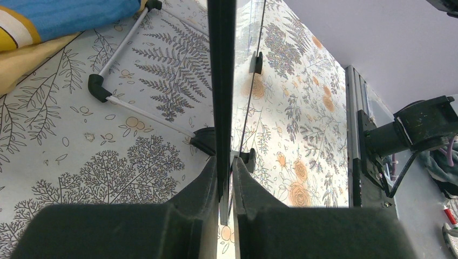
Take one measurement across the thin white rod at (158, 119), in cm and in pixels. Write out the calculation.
Actual span: about 8.6 cm
Edges: (108, 97), (194, 136)
Span in the image = sqrt((194 - 108)^2 + (136 - 97)^2) = 94 px
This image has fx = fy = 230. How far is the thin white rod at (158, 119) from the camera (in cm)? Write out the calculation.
Distance = focal length * actual span / span in the image = 230 * 8.6 / 94 = 21.0 cm
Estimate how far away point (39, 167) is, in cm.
15.2
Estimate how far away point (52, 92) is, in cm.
17.5
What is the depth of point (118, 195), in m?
0.173
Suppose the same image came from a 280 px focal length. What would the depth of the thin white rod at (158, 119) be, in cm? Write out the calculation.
Distance = focal length * actual span / span in the image = 280 * 8.6 / 94 = 25.6 cm
